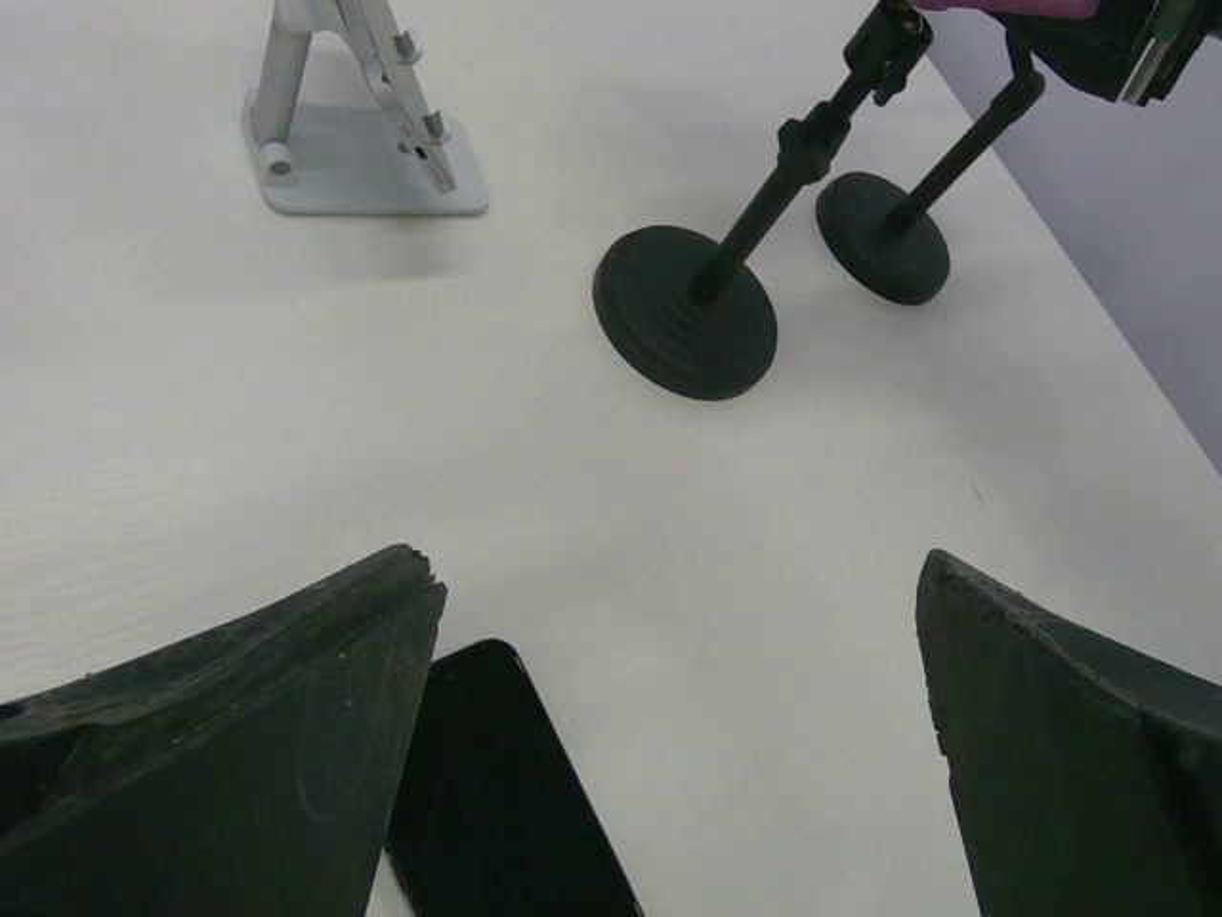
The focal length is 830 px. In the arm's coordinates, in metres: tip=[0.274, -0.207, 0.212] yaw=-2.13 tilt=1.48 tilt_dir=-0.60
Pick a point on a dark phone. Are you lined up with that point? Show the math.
Dark phone: at (499, 849)
Where the gripper would land, going straight down: (438, 776)
Error right in the picture ≈ 0.025 m
Error up in the picture ≈ -0.022 m
Picture right, in the arm's axes = (cos(yaw), sin(yaw)) = (cos(-2.13), sin(-2.13)) = (-0.531, -0.848)
Picture up, in the arm's axes = (-sin(yaw), cos(yaw)) = (0.848, -0.531)
Move = error right · picture right + error up · picture up = 0.025 · (-0.531, -0.848) + (-0.022) · (0.848, -0.531) = (-0.032, -0.010) m
Goal = tip + move = (0.274, -0.207) + (-0.032, -0.010) = (0.242, -0.217) m
Length of the move = √((-0.032)² + (-0.010)²) = 0.034 m
Lined up (within 0.02 m)? 0.034 ≥ 0.02, so no
